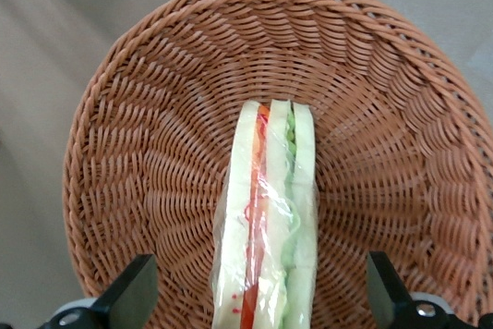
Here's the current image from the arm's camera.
> Stitching this image onto the right end of a panorama, would the reddish-brown wicker basket at (403, 131) sit nearer the stitch line than the far edge?
(A) yes
(B) no
B
> Does the right side of the frame lie nearer to the reddish-brown wicker basket at (403, 131) than the left side does?
(A) no
(B) yes
B
